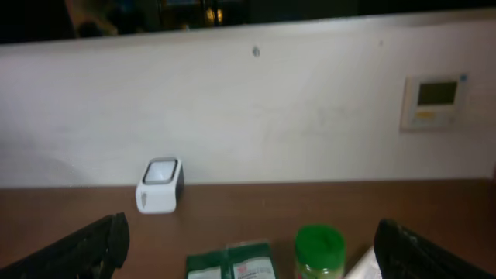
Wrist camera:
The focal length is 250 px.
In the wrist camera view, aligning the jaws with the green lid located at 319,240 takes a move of 98 mm right and 191 mm down.
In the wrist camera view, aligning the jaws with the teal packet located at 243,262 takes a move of 5 mm left and 273 mm down.
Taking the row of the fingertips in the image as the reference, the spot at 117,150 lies above it.
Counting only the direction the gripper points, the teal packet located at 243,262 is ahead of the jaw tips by 209 mm.
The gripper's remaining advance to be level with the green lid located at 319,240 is 177 mm.
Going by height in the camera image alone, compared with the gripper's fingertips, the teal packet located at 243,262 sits lower.
